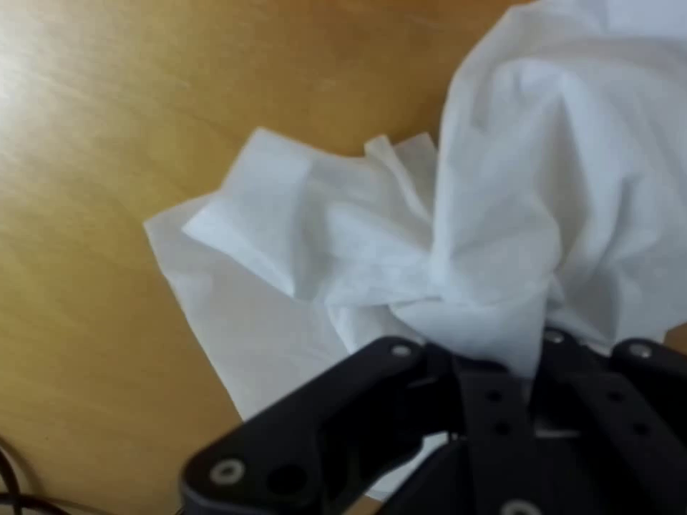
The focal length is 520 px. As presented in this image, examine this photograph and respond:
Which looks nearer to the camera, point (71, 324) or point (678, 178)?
point (678, 178)

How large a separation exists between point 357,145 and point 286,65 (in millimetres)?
29

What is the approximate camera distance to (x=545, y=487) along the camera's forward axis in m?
0.072

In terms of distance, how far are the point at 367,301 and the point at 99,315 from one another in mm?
98

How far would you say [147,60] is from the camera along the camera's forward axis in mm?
148

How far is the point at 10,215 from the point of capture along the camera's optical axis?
17.5 centimetres

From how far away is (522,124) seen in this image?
12.5 cm

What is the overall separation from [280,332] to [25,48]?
10.9cm

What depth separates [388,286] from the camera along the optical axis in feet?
0.486

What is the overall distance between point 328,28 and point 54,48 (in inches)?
2.95

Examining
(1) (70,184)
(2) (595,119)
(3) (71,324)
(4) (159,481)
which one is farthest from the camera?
(4) (159,481)

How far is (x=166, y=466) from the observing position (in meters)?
0.220

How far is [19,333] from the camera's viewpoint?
19.6 cm

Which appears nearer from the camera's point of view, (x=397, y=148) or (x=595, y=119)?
(x=595, y=119)

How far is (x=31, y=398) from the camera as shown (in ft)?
0.688

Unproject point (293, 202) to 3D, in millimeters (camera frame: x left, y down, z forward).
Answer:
(14, -16, 149)

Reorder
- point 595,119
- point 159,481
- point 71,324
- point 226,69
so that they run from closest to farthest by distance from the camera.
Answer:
point 595,119
point 226,69
point 71,324
point 159,481

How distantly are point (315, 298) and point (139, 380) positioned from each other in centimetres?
8.5

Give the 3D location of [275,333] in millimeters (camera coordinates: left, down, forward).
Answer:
(23, 26, 182)

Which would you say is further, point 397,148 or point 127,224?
point 127,224

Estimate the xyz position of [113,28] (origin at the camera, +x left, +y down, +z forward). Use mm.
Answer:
(61, -61, 145)

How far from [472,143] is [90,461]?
0.200 m

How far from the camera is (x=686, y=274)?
0.469 ft
